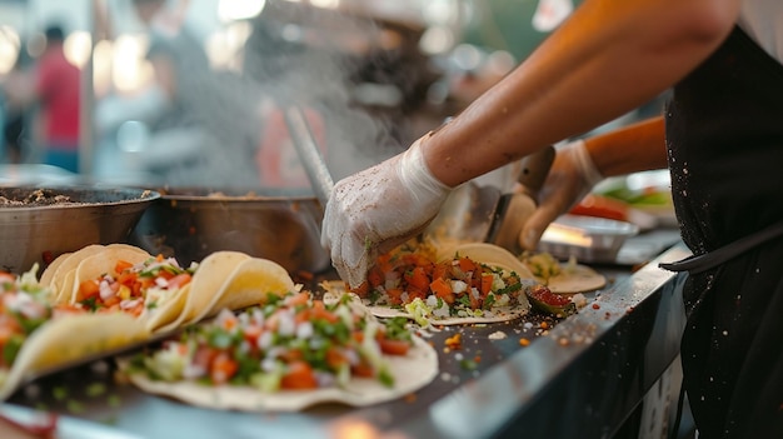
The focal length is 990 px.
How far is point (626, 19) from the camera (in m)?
0.665
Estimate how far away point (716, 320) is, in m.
0.844
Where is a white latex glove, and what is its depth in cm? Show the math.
Position in the image: (379, 211)
Edges: (332, 258), (425, 165)
Span in the image = sqrt((425 - 332)^2 + (258 - 165)^2) = 132 px
Actual span ≈ 11.3 cm
Depth = focal length * actual span / span in the image = 990 * 11.3 / 132 = 84.8 cm
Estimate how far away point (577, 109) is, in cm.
70.3
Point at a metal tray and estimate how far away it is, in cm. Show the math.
Position in the image: (585, 238)
Edges: (540, 239), (638, 232)
Span in the image = sqrt((638 - 540)^2 + (239 - 232)^2) = 98 px
Actual span ≈ 12.4 cm
Depth = focal length * actual span / span in the image = 990 * 12.4 / 98 = 125.3 cm
